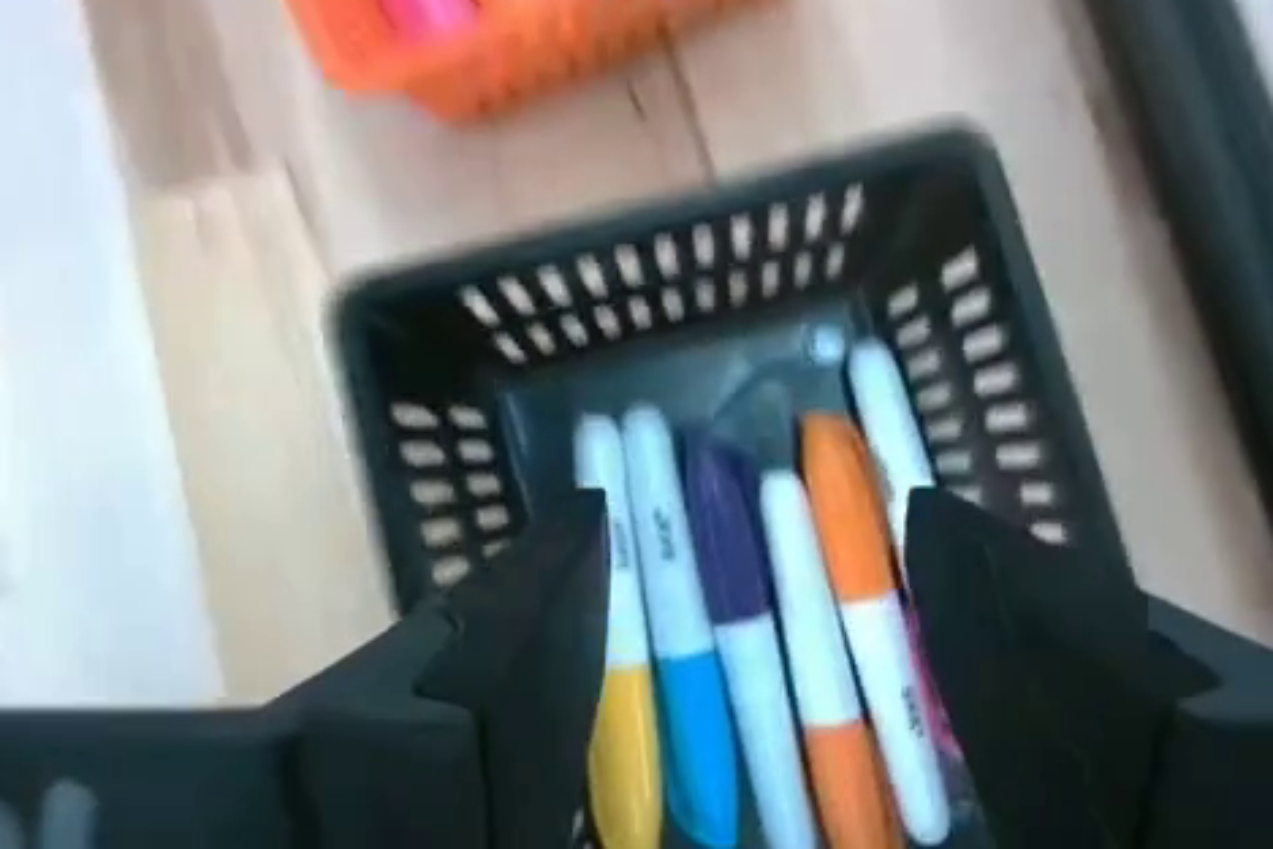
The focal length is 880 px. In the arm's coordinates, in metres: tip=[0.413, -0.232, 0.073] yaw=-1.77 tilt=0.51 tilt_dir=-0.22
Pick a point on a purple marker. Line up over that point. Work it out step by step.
Purple marker: at (720, 481)
Spot straight below the gripper: (720, 506)
Error right in the image ≈ 0.000 m
Error up in the image ≈ 0.005 m
Image right, in the arm's axes = (cos(yaw), sin(yaw)) = (cos(-1.77), sin(-1.77)) = (-0.198, -0.980)
Image up, in the arm's axes = (-sin(yaw), cos(yaw)) = (0.980, -0.198)
Move = error right × image right + error up × image up = 0.000 × (-0.198, -0.980) + 0.005 × (0.980, -0.198) = (0.005, -0.001) m
New position = tip + move = (0.413, -0.232) + (0.005, -0.001) = (0.418, -0.233) m
Distance to move = √(0.005² + (-0.001)²) = 0.005 m
Lined up already (within 0.02 m)? 0.005 < 0.02, so yes
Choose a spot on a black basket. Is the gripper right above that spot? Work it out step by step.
Black basket: at (595, 318)
Spot straight below the gripper: (720, 506)
Error right in the image ≈ -0.025 m
Error up in the image ≈ 0.037 m
Image right, in the arm's axes = (cos(yaw), sin(yaw)) = (cos(-1.77), sin(-1.77)) = (-0.198, -0.980)
Image up, in the arm's axes = (-sin(yaw), cos(yaw)) = (0.980, -0.198)
Move = error right × image right + error up × image up = -0.025 × (-0.198, -0.980) + 0.037 × (0.980, -0.198) = (0.041, 0.017) m
New position = tip + move = (0.413, -0.232) + (0.041, 0.017) = (0.454, -0.215) m
Distance to move = √(0.041² + 0.017²) = 0.044 m
Lined up (within 0.02 m)? 0.044 ≥ 0.02, so no
